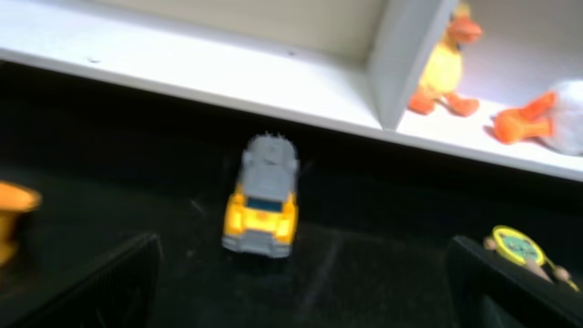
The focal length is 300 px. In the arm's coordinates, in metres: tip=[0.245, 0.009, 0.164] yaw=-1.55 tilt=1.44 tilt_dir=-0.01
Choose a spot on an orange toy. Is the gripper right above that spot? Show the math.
Orange toy: pixel (19, 197)
Where the gripper would land: below the picture
Gap right in the picture ~ -0.183 m
Gap up in the picture ~ 0.089 m
Picture right, in the arm's axes = (cos(yaw), sin(yaw)) = (cos(-1.55), sin(-1.55)) = (0.021, -1.000)
Picture up, in the arm's axes = (-sin(yaw), cos(yaw)) = (1.000, 0.021)
Move = gap right * picture right + gap up * picture up = -0.183 * (0.021, -1.000) + 0.089 * (1.000, 0.021) = (0.085, 0.185) m
New position = tip + move = (0.245, 0.009) + (0.085, 0.185) = (0.330, 0.194) m
Distance to move = sqrt(0.085**2 + 0.185**2) = 0.204 m
Lined up (within 0.02 m)? 0.204 >= 0.02, so no
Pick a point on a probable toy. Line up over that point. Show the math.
Probable toy: pixel (261, 209)
Where the gripper would land: below the picture
Gap right in the picture ~ -0.009 m
Gap up in the picture ~ 0.121 m
Picture right, in the arm's axes = (cos(yaw), sin(yaw)) = (cos(-1.55), sin(-1.55)) = (0.021, -1.000)
Picture up, in the arm's axes = (-sin(yaw), cos(yaw)) = (1.000, 0.021)
Move = gap right * picture right + gap up * picture up = -0.009 * (0.021, -1.000) + 0.121 * (1.000, 0.021) = (0.121, 0.012) m
New position = tip + move = (0.245, 0.009) + (0.121, 0.012) = (0.366, 0.021) m
Distance to move = sqrt(0.121**2 + 0.012**2) = 0.122 m
Lined up before moving (within 0.02 m)? 0.122 >= 0.02, so no
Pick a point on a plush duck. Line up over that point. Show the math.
Plush duck: pixel (442, 73)
Where the gripper would land: below the picture
Gap right in the picture ~ 0.167 m
Gap up in the picture ~ 0.301 m
Picture right, in the arm's axes = (cos(yaw), sin(yaw)) = (cos(-1.55), sin(-1.55)) = (0.021, -1.000)
Picture up, in the arm's axes = (-sin(yaw), cos(yaw)) = (1.000, 0.021)
Move = gap right * picture right + gap up * picture up = 0.167 * (0.021, -1.000) + 0.301 * (1.000, 0.021) = (0.305, -0.161) m
New position = tip + move = (0.245, 0.009) + (0.305, -0.161) = (0.550, -0.152) m
Distance to move = sqrt(0.305**2 + (-0.161)**2) = 0.345 m
Lined up before moving (within 0.02 m)? 0.345 >= 0.02, so no
